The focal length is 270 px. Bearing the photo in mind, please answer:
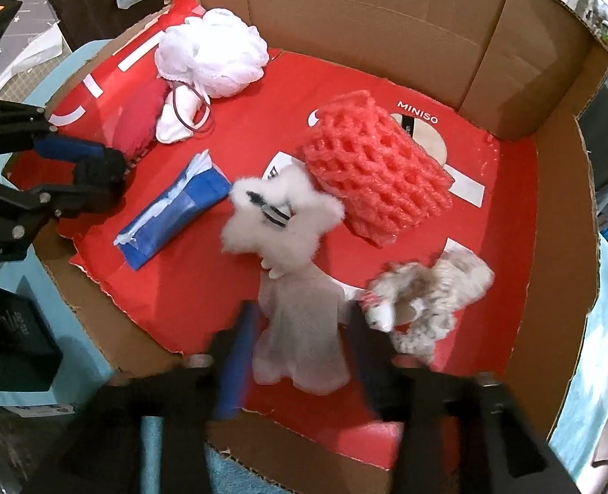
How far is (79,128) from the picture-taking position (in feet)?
0.53

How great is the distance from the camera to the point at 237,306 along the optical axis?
0.14m

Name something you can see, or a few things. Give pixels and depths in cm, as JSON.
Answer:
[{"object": "limp grey cloth", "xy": [300, 333], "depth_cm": 11.6}]

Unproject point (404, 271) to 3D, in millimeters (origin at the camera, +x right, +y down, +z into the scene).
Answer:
(50, 12, 130)

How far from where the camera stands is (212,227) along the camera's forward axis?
15.2 cm

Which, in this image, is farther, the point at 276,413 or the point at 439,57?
the point at 439,57

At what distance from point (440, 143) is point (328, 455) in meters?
0.20

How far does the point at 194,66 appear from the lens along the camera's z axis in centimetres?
14.2

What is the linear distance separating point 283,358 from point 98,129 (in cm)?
23.0

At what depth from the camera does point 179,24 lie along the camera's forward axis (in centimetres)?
18.9

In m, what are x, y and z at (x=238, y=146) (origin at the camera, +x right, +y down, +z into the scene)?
(-0.044, -0.068, 0.173)

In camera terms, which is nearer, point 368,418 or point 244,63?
point 368,418

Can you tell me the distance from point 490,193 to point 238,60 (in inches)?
7.81

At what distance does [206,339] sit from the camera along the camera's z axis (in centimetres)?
13.0

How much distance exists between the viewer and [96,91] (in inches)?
6.45

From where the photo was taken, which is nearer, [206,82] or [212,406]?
[212,406]

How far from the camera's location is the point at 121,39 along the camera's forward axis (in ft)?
0.50

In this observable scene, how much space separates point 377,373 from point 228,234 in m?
0.10
